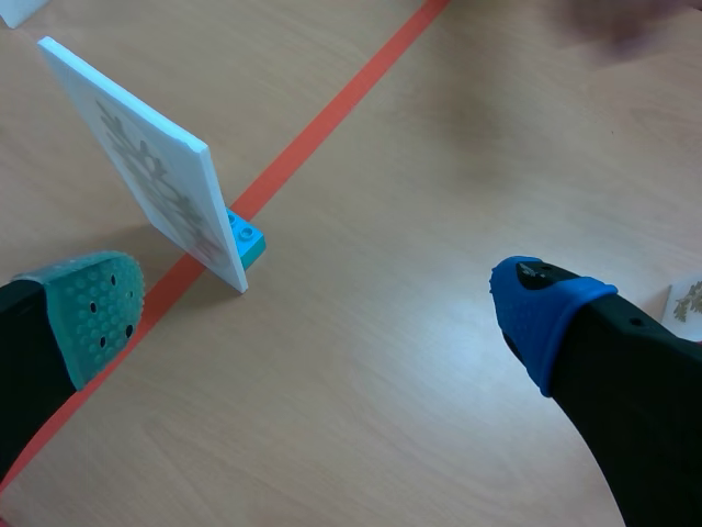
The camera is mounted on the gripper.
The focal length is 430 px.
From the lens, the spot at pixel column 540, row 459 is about twenty-seven centimetres away.
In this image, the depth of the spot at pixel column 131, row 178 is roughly twenty-five centimetres.
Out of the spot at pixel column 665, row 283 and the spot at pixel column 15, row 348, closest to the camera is the spot at pixel column 15, row 348.
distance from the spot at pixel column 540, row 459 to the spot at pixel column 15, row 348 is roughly twenty-nine centimetres
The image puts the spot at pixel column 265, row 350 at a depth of twenty-eight centimetres.
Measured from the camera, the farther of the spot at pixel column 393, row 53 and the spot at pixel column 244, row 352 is the spot at pixel column 393, row 53.
